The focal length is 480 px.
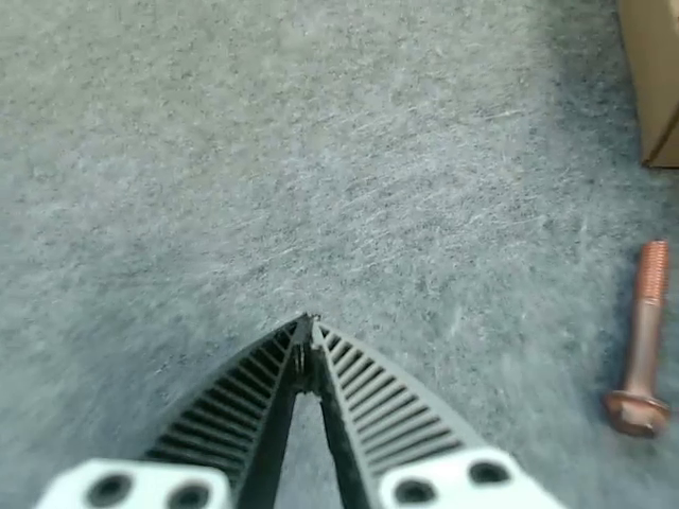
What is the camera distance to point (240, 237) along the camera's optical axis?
0.234 metres

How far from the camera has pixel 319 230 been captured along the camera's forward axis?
0.226 m

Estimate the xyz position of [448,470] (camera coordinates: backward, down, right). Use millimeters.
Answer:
(-75, 33, 17)

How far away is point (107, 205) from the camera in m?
0.263

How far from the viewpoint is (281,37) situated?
0.985 feet

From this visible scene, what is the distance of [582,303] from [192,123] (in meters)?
0.224

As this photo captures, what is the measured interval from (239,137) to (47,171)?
12.2 centimetres

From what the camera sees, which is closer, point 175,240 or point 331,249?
point 331,249

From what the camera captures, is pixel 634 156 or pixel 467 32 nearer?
pixel 634 156

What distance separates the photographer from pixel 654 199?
19.8 centimetres

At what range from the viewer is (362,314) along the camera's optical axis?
20.2 centimetres

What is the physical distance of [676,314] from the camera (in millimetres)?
176

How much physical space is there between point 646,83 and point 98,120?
0.297m

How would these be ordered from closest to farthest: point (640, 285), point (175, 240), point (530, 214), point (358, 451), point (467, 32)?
1. point (358, 451)
2. point (640, 285)
3. point (530, 214)
4. point (175, 240)
5. point (467, 32)

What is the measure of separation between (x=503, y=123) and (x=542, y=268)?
0.079m

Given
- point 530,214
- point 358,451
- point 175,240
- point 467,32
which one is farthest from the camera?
point 467,32

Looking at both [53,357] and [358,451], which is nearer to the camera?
[358,451]

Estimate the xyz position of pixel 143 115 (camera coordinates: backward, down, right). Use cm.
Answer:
(-29.3, -8.5, -11.9)

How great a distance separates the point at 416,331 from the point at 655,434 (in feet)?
0.279

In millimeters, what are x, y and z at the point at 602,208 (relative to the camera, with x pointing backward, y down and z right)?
(-201, -19, 110)

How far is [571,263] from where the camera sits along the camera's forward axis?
0.193 m

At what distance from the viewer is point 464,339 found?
188 mm
